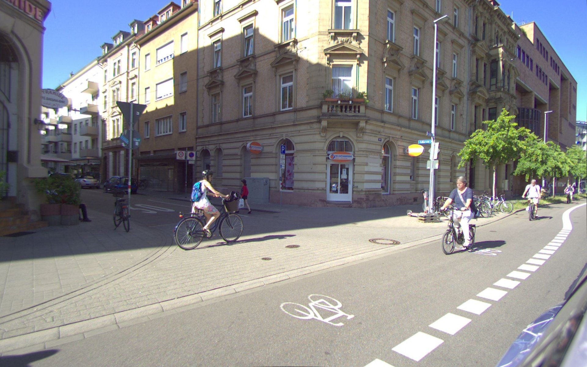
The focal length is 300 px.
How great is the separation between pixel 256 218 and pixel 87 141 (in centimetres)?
4144

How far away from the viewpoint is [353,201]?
16.4 m

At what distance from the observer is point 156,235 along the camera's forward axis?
27.0 ft

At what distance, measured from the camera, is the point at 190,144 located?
965 inches

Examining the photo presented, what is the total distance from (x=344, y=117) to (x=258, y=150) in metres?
5.82

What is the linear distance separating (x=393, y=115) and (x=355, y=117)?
12.4 ft

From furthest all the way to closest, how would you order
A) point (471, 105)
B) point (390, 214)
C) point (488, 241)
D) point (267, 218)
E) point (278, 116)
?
point (471, 105) → point (278, 116) → point (390, 214) → point (267, 218) → point (488, 241)

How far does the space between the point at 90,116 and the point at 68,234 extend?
40.8 metres

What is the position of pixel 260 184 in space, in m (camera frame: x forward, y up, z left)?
(18.16, -0.24, 1.74)

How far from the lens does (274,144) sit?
60.0ft

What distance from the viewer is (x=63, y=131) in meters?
49.9

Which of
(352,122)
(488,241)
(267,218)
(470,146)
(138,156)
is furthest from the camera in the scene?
(138,156)

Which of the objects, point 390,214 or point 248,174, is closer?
point 390,214

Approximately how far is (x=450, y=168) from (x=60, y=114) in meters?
59.9

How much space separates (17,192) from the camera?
8.51 metres

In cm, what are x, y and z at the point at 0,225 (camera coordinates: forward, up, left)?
(759, -111, 724)

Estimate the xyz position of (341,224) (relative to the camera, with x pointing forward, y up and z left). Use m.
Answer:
(10.63, -1.51, -1.83)

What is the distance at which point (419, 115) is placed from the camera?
787 inches

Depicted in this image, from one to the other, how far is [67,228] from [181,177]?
1796 centimetres

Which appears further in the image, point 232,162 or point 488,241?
point 232,162

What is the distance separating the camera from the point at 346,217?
40.3ft

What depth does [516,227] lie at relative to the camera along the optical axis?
10.9 metres

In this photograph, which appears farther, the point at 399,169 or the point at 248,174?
the point at 248,174
